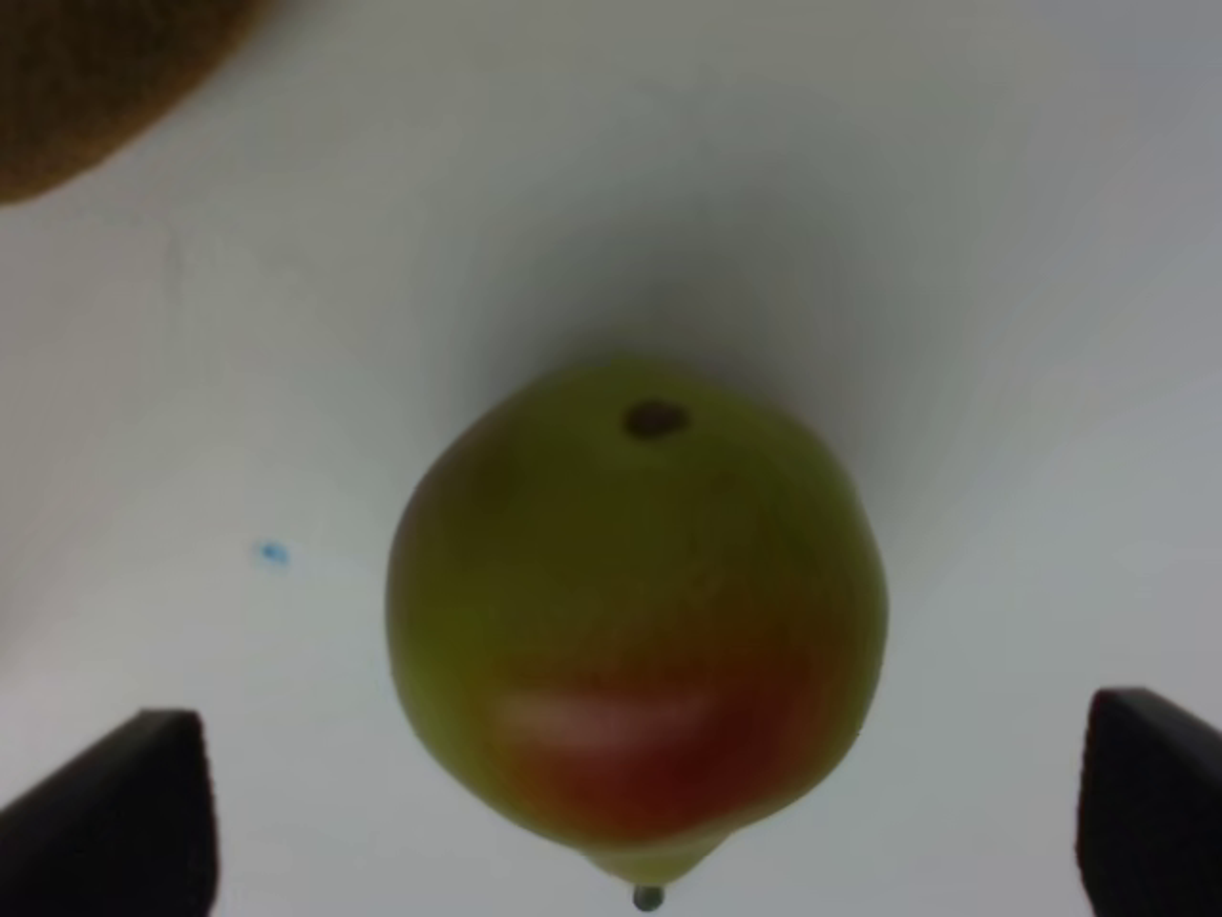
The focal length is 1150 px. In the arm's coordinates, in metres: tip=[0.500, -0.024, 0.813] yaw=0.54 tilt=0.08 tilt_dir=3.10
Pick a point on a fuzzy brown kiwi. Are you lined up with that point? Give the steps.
Fuzzy brown kiwi: at (90, 67)
Spot straight below the gripper: (658, 699)
Gap right in the picture ≈ -0.067 m
Gap up in the picture ≈ 0.068 m
Picture right, in the arm's axes = (cos(yaw), sin(yaw)) = (cos(0.54), sin(0.54)) = (0.858, 0.514)
Picture up, in the arm's axes = (-sin(yaw), cos(yaw)) = (-0.514, 0.858)
Move = gap right · picture right + gap up · picture up = -0.067 · (0.858, 0.514) + 0.068 · (-0.514, 0.858) = (-0.092, 0.024) m
Target = tip + move = (0.500, -0.024) + (-0.092, 0.024) = (0.408, 0.000) m
Length of the move = √((-0.092)² + 0.024²) = 0.095 m
Lined up (within 0.02 m)? 0.095 ≥ 0.02, so no
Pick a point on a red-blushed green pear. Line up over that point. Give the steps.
Red-blushed green pear: at (638, 593)
Spot straight below the gripper: (658, 699)
Gap right in the picture ≈ -0.003 m
Gap up in the picture ≈ 0.011 m
Picture right, in the arm's axes = (cos(yaw), sin(yaw)) = (cos(0.54), sin(0.54)) = (0.858, 0.514)
Picture up, in the arm's axes = (-sin(yaw), cos(yaw)) = (-0.514, 0.858)
Move = gap right · picture right + gap up · picture up = -0.003 · (0.858, 0.514) + 0.011 · (-0.514, 0.858) = (-0.008, 0.008) m
Target = tip + move = (0.500, -0.024) + (-0.008, 0.008) = (0.492, -0.016) m
Length of the move = √((-0.008)² + 0.008²) = 0.011 m
Lined up before moving (within 0.02 m)? 0.011 < 0.02, so yes
